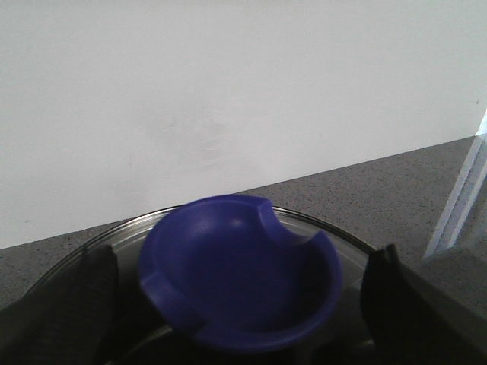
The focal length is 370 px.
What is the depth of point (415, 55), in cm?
47.9
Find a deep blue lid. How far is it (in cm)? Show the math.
Location: (242, 284)
Edge pixels: (154, 228), (326, 320)
Span in pixels = √((326 − 154)² + (320 − 228)²) = 195 px
Real span ≈ 5.8 cm
Distance = focal length × real span / span in pixels = 370 × 5.8 / 195 = 11.0 cm
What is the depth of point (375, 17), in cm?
42.4
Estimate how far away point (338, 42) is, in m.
0.418
